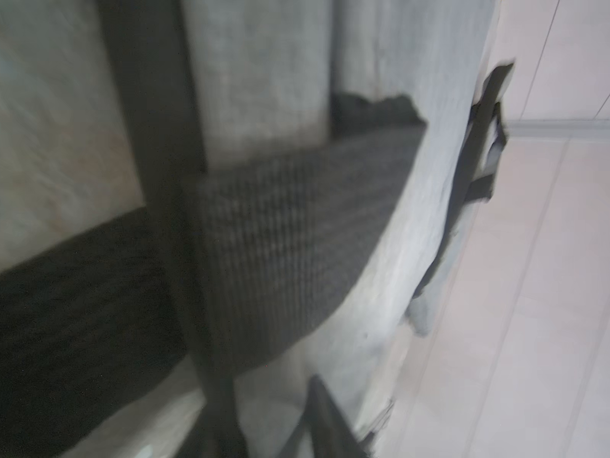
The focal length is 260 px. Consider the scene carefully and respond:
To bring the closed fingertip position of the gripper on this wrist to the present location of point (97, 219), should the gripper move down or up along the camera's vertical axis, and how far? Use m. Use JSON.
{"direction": "up", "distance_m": 0.055}

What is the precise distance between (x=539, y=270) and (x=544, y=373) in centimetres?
20.6

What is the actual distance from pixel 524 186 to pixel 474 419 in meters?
0.541

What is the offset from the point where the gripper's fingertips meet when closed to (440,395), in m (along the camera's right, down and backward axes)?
(0.343, 0.333, -0.579)

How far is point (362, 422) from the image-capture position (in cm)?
42.5

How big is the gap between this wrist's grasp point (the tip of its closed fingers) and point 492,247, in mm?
777

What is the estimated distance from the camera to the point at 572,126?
2.286ft

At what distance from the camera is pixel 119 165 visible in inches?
2.18

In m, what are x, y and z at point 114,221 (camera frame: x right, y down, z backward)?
(-0.047, -0.002, -0.057)

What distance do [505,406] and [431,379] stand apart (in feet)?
0.468

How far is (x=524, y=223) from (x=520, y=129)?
0.771 feet

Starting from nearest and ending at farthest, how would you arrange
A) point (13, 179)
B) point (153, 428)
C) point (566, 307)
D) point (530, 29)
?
point (13, 179) < point (153, 428) < point (530, 29) < point (566, 307)

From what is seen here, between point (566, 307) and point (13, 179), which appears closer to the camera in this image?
point (13, 179)

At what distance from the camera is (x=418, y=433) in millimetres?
669

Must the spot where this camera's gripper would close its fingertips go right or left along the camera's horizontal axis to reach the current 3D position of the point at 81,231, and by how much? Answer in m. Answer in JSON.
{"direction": "left", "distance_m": 0.039}

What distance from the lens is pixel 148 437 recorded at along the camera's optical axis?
0.079 meters

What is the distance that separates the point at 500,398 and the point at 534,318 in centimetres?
18.5

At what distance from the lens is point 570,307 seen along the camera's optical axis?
62.4 centimetres

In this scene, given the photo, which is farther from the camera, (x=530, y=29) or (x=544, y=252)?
(x=544, y=252)

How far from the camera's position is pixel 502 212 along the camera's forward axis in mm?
719

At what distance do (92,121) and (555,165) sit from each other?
92.2 cm

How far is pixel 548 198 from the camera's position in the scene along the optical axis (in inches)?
27.11

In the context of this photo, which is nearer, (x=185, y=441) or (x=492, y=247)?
(x=185, y=441)

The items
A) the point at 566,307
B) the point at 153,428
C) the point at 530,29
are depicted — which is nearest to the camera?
the point at 153,428

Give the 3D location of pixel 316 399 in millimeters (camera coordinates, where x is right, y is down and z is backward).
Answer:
(3, 50, -80)

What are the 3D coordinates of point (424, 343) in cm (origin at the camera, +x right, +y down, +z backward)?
(30.9, 28.2, -71.1)

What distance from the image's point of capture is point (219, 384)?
0.251ft
